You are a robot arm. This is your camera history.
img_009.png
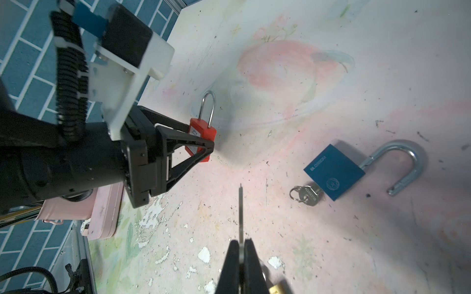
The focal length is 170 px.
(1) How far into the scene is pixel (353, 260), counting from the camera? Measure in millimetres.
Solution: 137mm
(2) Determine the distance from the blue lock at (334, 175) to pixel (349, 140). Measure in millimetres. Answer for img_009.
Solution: 41mm
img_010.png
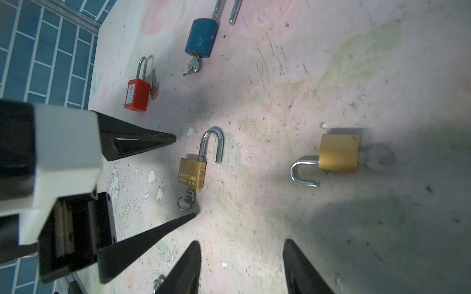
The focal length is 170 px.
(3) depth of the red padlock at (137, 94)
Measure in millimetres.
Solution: 269mm
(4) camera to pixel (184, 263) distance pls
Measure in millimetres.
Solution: 75mm
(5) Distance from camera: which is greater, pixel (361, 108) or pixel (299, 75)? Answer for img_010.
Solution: Pixel (299, 75)
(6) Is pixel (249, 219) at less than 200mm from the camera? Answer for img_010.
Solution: Yes
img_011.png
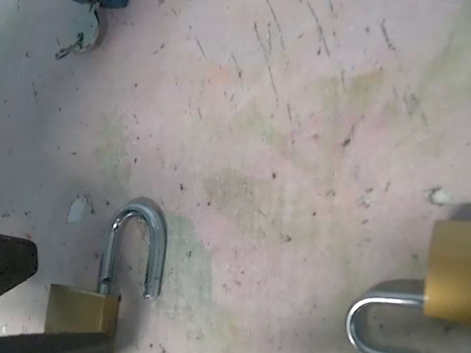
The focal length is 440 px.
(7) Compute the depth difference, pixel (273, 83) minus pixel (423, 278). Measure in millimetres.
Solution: 41mm
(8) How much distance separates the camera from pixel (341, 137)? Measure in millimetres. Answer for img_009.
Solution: 167mm
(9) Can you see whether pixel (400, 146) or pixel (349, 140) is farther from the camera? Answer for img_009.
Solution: Pixel (349, 140)
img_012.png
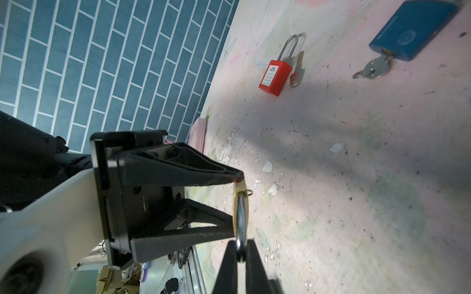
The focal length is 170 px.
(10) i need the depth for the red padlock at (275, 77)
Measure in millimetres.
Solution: 256mm
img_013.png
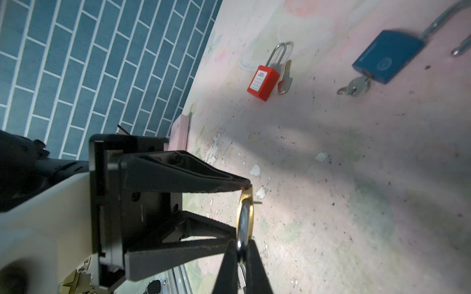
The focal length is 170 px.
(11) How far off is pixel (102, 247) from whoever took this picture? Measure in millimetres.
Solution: 108mm
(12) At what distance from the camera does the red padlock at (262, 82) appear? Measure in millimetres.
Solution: 264mm
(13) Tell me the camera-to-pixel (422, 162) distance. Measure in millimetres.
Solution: 125mm
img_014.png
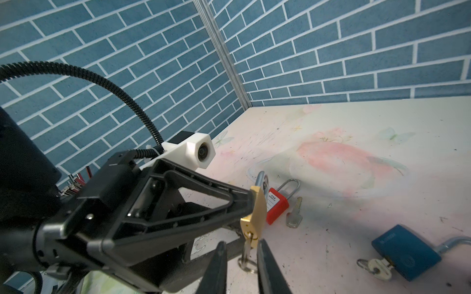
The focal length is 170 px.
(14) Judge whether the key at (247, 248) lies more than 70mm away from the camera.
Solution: Yes
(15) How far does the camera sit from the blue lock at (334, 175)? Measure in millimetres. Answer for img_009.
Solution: 149mm
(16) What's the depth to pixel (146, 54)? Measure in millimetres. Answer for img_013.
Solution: 575mm
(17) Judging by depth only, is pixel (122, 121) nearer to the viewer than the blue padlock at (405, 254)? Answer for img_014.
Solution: No
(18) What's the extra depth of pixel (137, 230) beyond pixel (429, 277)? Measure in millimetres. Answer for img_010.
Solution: 177mm
